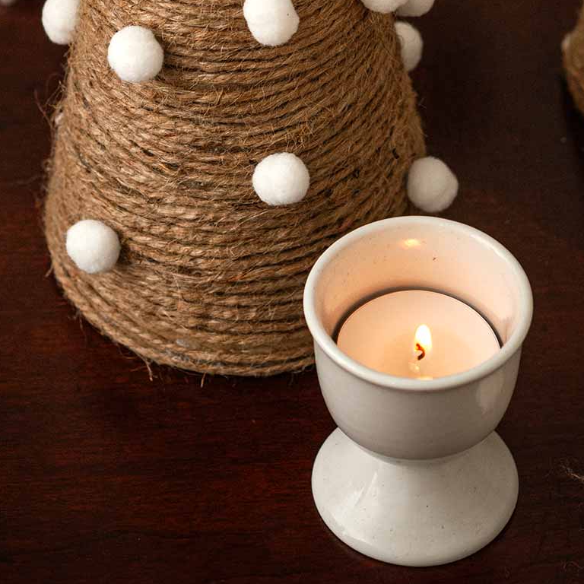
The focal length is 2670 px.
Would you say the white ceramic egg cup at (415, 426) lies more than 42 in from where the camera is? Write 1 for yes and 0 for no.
0

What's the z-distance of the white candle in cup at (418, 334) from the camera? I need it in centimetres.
60.5 cm

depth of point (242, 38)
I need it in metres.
0.602 m

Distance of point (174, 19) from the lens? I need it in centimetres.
60.3 cm

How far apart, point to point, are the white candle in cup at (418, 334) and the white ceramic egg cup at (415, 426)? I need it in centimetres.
3.2 cm

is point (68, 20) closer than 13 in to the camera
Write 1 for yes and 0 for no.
0

